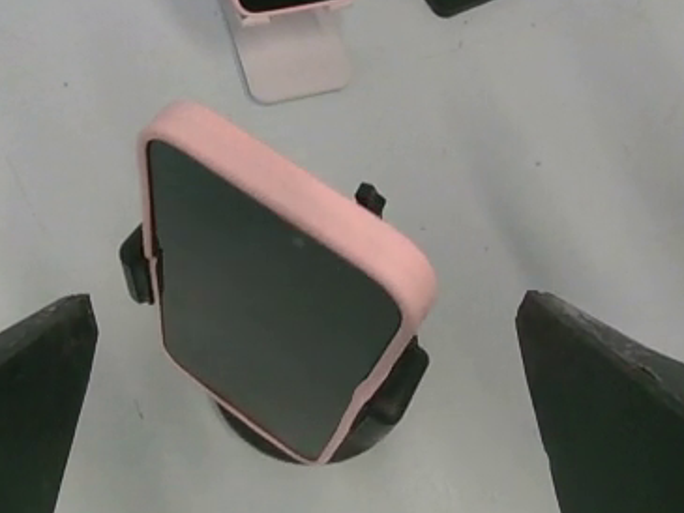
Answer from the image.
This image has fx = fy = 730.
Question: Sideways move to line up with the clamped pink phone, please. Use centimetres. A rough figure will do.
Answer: Left by 1cm

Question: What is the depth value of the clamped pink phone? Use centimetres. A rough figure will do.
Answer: Approx. 19cm

